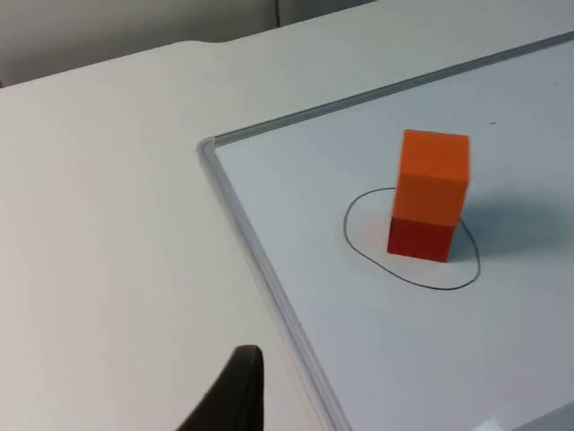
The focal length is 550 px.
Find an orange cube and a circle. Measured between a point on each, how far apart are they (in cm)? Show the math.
Orange cube: at (432, 176), depth ≈ 39.6 cm
Circle: at (359, 252), depth ≈ 47.6 cm
Gap across the image ≈ 7.3 cm
Depth gap = 47.6 − 39.6 = 8.0 cm
Distance = √(gap across the image² + depth gap²) = √(7.3² + 8.0²) = 10.8 cm
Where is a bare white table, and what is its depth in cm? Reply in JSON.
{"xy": [108, 225], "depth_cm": 52.3}
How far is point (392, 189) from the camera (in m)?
0.526
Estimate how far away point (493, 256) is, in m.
0.467
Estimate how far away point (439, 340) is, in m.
0.420
